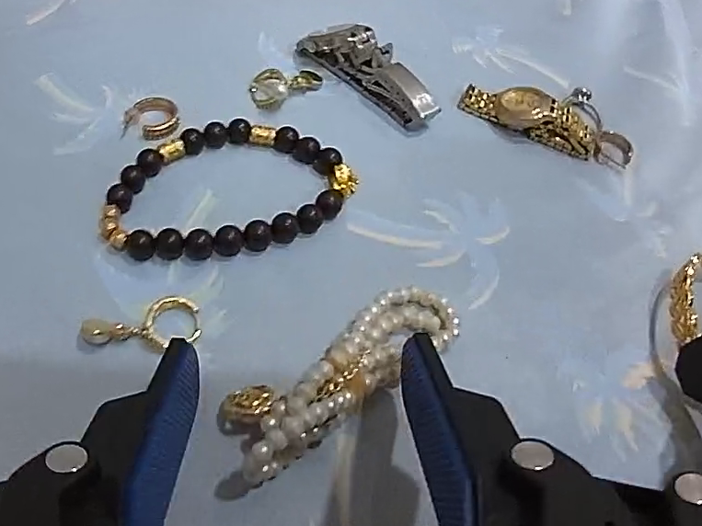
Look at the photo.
Input: If this photo were rotated 90 degrees clockwise, would the gold watch at x=540, y=119 end up below or above the silver watch at x=371, y=63?
Output: Below.
Input: If the picture were mirrored vertically, on which side of the silver watch at x=371, y=63 would the gold watch at x=540, y=119 show up, right or left?
Output: Right.
